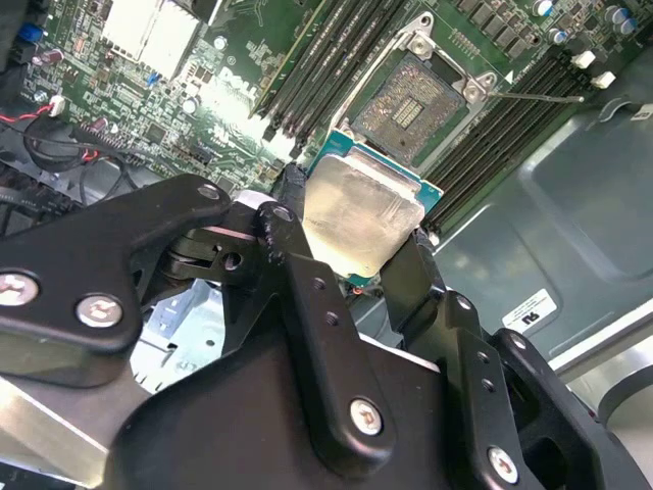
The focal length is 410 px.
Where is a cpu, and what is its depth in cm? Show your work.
Pixel: (359, 204)
Edges: (306, 182), (404, 241)
Span in pixels = √((404 − 306)² + (241 − 182)²) = 114 px
Real span ≈ 4.2 cm
Depth = focal length × real span ÷ span in pixels = 410 × 4.2 ÷ 114 = 15.1 cm
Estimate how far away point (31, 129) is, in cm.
27.0
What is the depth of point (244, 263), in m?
0.106
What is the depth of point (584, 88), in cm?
25.2
